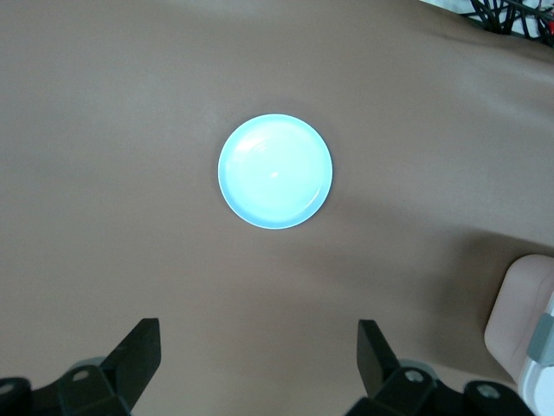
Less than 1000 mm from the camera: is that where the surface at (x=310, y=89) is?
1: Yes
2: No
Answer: 1
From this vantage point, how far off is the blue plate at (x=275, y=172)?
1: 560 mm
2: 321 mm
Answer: 1
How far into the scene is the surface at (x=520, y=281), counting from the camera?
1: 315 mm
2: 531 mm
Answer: 2
